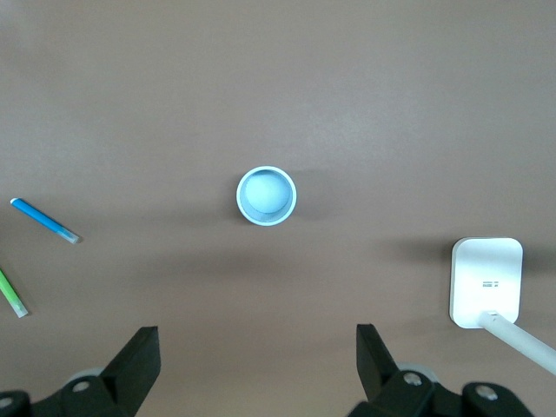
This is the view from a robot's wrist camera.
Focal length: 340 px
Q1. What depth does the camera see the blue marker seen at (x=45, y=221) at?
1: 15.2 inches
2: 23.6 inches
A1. 2

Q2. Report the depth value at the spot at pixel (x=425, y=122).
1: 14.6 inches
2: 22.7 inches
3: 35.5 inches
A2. 2

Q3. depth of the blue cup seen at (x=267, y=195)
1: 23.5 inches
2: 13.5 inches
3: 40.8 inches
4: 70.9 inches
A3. 1

